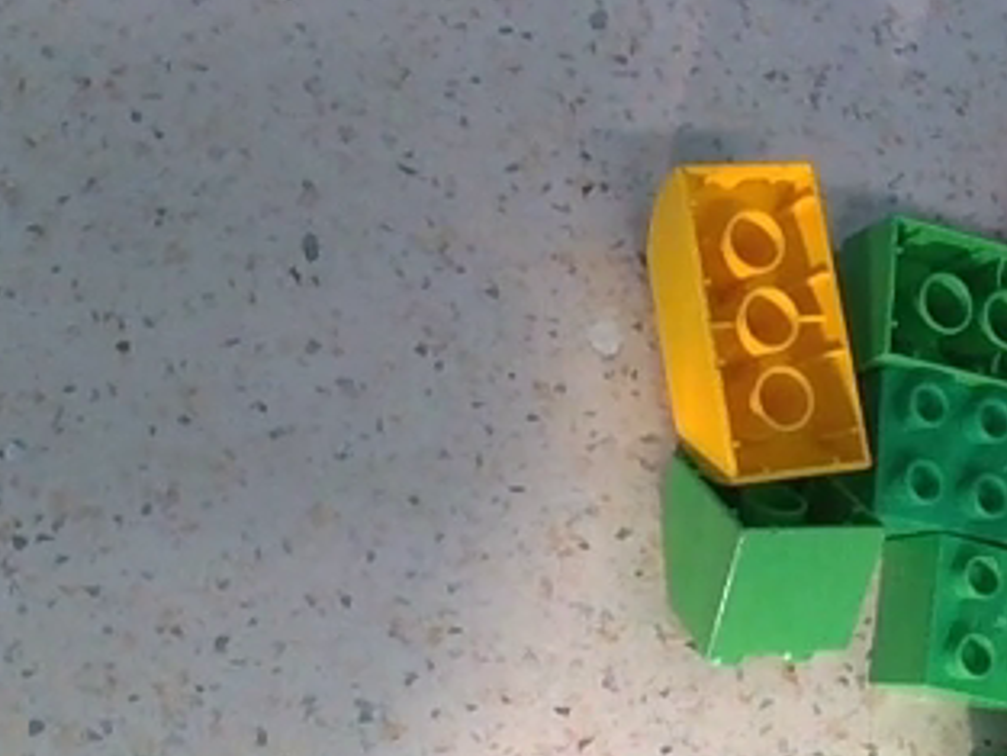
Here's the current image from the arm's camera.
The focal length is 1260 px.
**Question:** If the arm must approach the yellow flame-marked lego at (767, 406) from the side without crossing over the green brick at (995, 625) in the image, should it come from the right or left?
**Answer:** left

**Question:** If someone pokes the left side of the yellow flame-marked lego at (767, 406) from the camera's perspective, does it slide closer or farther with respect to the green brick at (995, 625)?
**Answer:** closer

